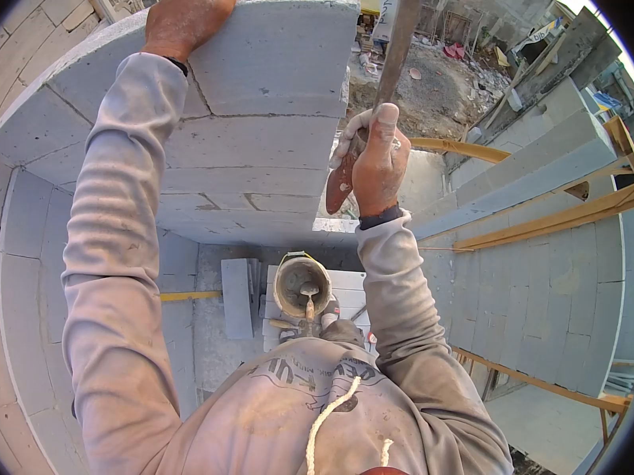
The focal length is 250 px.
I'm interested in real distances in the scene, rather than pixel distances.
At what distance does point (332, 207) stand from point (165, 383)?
0.291 metres

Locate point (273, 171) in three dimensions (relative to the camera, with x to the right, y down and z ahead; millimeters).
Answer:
(-103, -159, 564)

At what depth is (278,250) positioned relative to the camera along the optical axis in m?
2.139

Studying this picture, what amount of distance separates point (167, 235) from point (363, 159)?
171.2 centimetres

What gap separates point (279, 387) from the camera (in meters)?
0.242

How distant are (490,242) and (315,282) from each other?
148.9cm

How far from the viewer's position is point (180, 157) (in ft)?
1.534

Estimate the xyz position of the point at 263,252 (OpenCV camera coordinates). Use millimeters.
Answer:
(-462, 129, 2080)

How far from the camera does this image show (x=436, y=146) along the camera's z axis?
48.84 inches

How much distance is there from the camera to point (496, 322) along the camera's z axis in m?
1.465

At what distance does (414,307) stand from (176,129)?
0.465m

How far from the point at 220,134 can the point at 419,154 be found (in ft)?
8.432

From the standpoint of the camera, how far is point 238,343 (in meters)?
2.017

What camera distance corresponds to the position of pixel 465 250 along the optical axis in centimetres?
197.4

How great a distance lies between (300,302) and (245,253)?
99.5 cm

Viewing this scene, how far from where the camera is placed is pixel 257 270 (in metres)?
1.986

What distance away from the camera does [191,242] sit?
78.15 inches

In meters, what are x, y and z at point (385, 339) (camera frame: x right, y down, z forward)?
(0.093, 0.137, 0.299)
